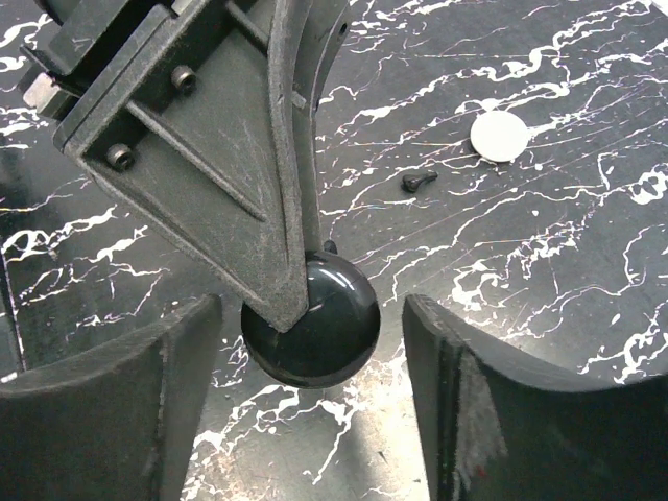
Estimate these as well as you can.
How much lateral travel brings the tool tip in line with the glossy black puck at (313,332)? Right: 1 mm.
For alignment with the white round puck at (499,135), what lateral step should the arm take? Right: 159 mm.
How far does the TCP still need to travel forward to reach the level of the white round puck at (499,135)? Around 230 mm.
